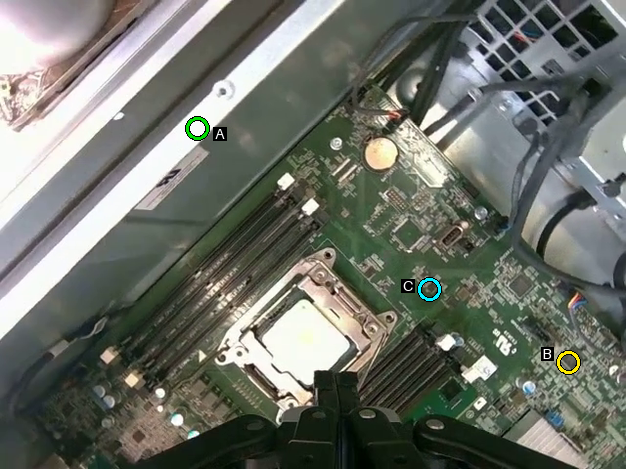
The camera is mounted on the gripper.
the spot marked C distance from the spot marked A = 19.3 centimeters
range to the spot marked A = 9.4 centimeters
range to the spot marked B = 24.8 centimeters
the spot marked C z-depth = 24.6 centimeters
